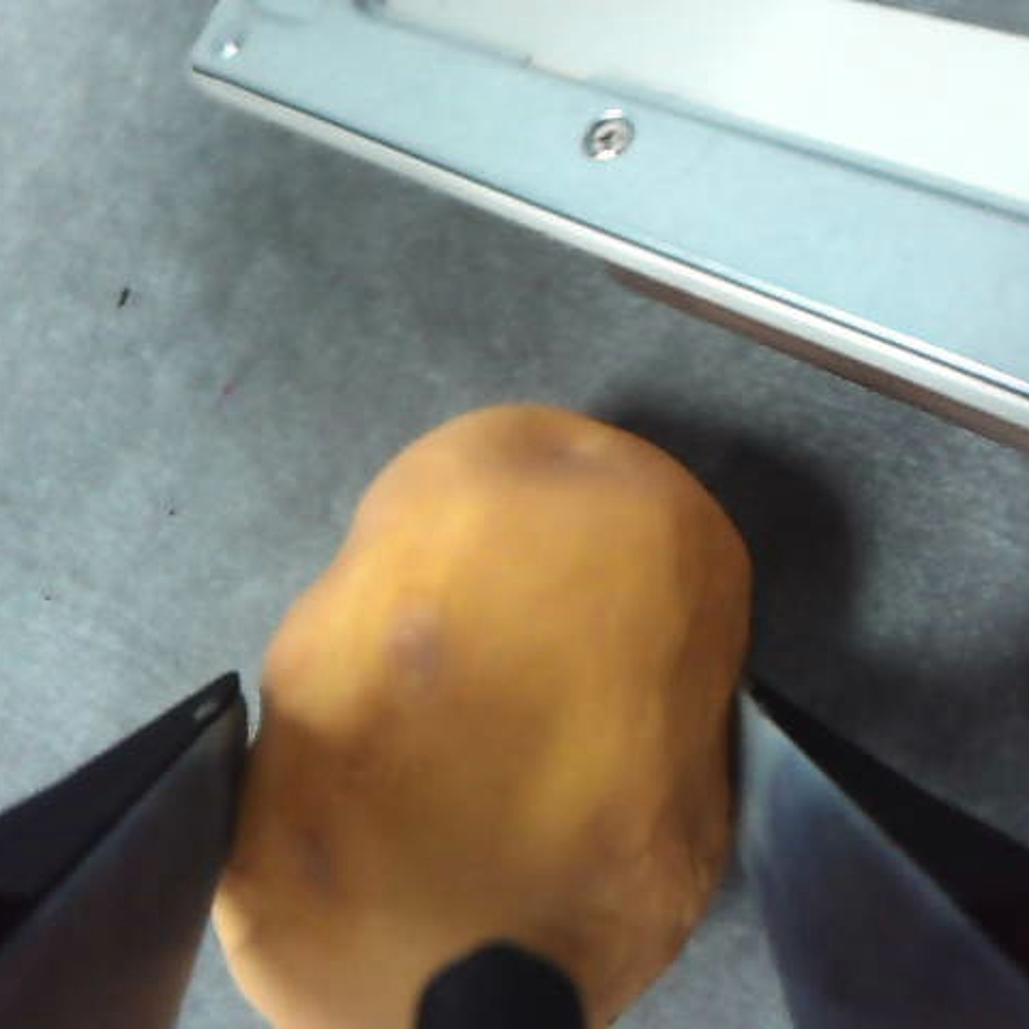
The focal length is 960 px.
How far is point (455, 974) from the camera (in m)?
0.086
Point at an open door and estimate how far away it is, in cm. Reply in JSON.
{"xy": [747, 194], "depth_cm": 11.7}
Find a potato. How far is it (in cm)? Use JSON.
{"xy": [511, 646], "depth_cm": 10.9}
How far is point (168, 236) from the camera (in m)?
0.223
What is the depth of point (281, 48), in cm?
16.0
